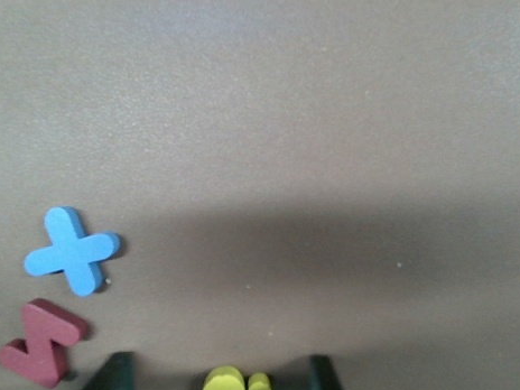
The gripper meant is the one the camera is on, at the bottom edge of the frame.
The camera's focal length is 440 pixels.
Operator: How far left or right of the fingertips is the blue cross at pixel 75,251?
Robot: 47 millimeters to the left
